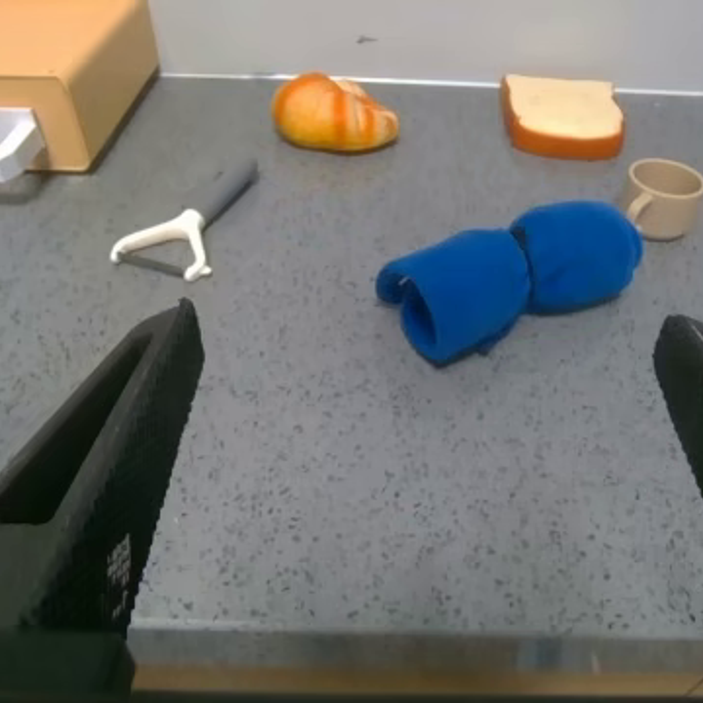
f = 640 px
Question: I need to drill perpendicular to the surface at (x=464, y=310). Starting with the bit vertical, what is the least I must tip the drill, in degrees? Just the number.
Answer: 57

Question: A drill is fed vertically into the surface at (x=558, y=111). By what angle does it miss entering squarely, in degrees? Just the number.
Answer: 0

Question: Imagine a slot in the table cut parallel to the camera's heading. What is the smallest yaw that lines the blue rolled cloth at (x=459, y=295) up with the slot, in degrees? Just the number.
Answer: 71

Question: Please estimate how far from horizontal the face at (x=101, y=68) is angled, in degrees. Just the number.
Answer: 90

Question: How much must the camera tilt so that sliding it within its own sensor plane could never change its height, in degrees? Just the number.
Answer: 46

